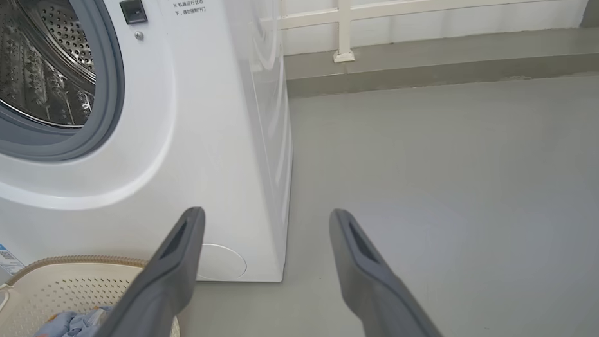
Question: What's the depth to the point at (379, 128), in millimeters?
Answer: 896 millimeters

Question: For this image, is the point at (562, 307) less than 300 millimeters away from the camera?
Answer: no

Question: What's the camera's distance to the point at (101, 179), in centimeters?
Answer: 41 centimeters

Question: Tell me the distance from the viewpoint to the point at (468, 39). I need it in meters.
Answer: 1.13 meters

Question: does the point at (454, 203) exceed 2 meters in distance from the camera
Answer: no

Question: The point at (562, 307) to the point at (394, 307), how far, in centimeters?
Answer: 58 centimeters

